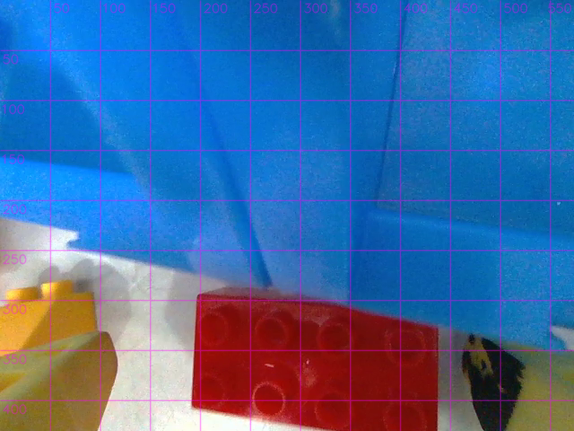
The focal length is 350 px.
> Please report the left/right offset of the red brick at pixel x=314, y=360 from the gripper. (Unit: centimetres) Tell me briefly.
About 0.7 centimeters right, I think.
